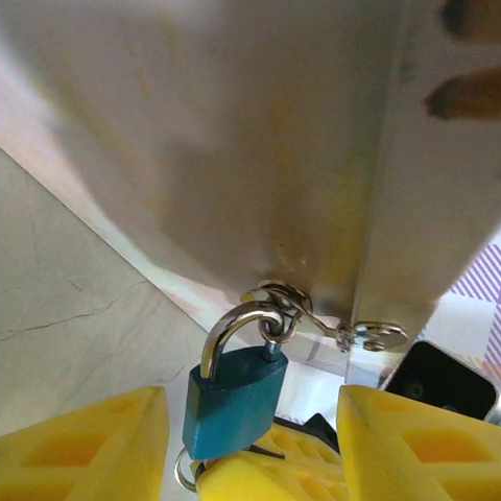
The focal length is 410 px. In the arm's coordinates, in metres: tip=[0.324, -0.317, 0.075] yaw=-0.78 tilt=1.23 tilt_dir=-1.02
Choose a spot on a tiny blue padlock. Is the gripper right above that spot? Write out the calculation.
Tiny blue padlock: pixel (232, 399)
Going straight down, the gripper lands at: (219, 396)
Error right in the image ≈ 0.000 m
Error up in the image ≈ 0.001 m
Image right, in the arm's axes = (cos(yaw), sin(yaw)) = (cos(-0.78), sin(-0.78)) = (0.711, -0.703)
Image up, in the arm's axes = (-sin(yaw), cos(yaw)) = (0.703, 0.711)
Move = error right · image right + error up · image up = 0.000 · (0.711, -0.703) + 0.001 · (0.703, 0.711) = (0.001, 0.001) m
Target = tip + move = (0.324, -0.317) + (0.001, 0.001) = (0.325, -0.316) m
Length of the move = √(0.001² + 0.001²) = 0.001 m
Lined up (within 0.02 m)? 0.001 < 0.02, so yes
